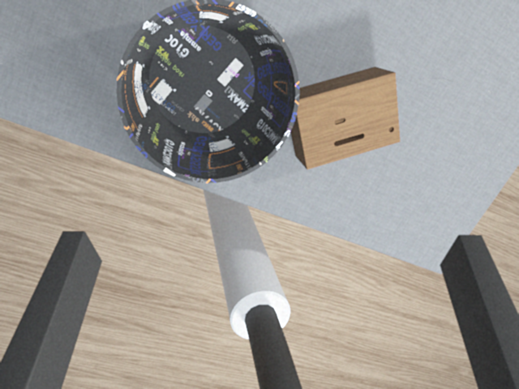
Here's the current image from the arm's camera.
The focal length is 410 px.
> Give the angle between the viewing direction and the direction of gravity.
27 degrees
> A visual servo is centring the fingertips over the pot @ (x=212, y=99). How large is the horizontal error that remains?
1.2 centimetres
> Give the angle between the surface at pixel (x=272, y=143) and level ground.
88 degrees
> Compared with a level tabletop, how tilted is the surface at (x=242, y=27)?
71 degrees
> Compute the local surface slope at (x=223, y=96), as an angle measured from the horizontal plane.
0 degrees
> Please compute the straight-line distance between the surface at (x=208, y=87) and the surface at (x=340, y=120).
15.6 centimetres
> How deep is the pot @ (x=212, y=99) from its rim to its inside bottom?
9.7 centimetres
